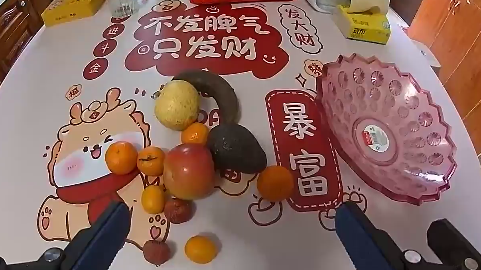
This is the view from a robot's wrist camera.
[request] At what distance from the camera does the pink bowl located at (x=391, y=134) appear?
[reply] 36.9 cm
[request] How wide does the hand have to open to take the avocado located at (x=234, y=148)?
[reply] 7.0 cm
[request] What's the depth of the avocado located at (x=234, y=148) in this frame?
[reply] 29.6 cm
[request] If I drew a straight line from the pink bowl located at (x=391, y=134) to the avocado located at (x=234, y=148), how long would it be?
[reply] 29.2 cm
